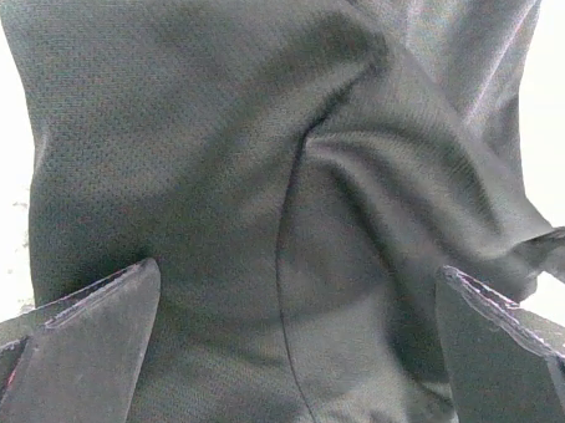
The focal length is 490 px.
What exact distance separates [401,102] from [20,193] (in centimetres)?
12.4

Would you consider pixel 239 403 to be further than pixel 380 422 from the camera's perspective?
No

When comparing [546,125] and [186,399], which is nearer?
[186,399]

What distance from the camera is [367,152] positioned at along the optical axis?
0.568ft

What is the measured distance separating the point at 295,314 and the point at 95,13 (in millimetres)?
114

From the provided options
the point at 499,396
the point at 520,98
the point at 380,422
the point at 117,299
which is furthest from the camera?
the point at 520,98

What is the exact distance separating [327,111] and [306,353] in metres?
0.090

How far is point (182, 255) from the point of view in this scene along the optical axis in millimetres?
154

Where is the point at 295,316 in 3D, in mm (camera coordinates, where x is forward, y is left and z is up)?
(178, -5, -38)

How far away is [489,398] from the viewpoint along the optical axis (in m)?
0.099

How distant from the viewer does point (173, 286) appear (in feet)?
0.511

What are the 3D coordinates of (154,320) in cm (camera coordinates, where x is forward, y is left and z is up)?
(15.5, 4.0, -3.4)

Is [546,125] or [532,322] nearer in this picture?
[532,322]

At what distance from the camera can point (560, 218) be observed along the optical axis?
0.883 feet

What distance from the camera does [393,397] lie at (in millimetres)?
210

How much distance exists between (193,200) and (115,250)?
0.088 feet

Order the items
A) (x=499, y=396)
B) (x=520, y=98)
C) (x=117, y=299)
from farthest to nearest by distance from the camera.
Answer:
1. (x=520, y=98)
2. (x=117, y=299)
3. (x=499, y=396)

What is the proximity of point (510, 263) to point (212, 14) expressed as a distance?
157 mm

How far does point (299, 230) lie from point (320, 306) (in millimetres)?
32

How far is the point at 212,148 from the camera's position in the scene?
0.150m

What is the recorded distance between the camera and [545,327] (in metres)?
0.091

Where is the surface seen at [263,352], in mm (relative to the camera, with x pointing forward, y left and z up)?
(175, 7, -51)

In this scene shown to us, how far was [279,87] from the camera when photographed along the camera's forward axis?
156 millimetres
